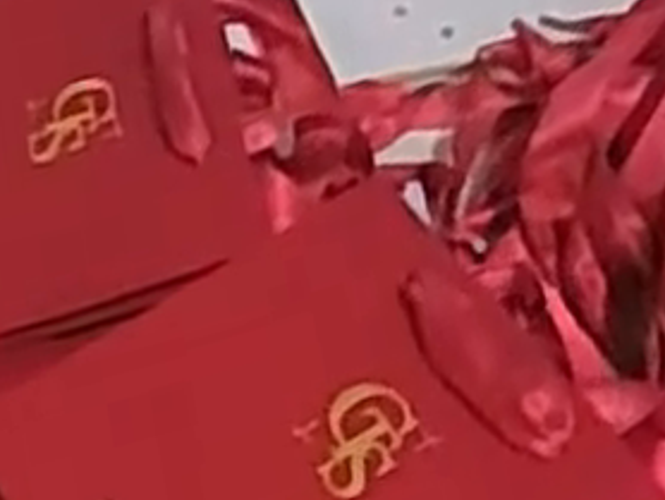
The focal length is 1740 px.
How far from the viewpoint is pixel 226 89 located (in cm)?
52.8

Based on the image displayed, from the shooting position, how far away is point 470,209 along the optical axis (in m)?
0.593

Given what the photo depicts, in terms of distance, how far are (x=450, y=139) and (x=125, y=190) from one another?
0.141 metres

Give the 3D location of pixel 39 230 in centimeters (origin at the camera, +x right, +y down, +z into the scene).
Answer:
(-8.8, -0.6, 52.1)

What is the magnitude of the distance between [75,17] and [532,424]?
0.705 ft

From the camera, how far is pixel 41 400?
1.581ft

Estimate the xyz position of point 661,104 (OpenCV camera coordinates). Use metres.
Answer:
(0.105, -0.046, 0.568)

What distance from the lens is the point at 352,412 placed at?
45.6 centimetres

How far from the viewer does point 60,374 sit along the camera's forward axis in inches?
19.07

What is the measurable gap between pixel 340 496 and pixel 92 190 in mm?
137

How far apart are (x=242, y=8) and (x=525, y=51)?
0.377ft

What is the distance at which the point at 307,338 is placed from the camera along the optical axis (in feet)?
1.550

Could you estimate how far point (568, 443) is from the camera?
44.3 cm

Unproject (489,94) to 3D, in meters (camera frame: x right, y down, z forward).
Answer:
(0.054, -0.054, 0.616)

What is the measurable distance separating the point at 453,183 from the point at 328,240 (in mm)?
116

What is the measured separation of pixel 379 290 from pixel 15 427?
0.108 meters

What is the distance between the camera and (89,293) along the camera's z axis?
0.502 m

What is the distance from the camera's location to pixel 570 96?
22.61 inches
